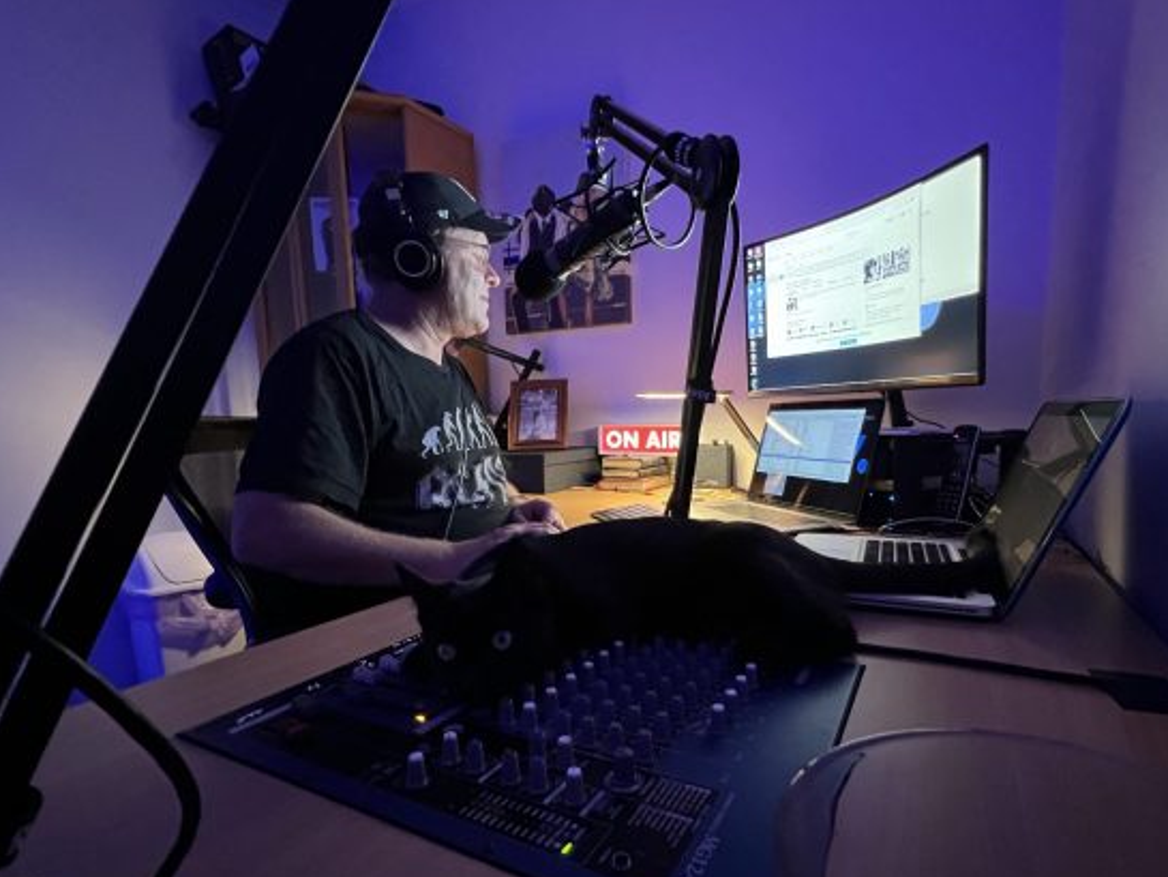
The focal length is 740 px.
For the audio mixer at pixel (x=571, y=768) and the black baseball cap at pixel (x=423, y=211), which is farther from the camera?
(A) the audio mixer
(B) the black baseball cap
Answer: (B)
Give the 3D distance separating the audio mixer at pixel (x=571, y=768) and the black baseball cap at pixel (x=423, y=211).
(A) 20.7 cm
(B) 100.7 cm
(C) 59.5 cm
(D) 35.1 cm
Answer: (B)
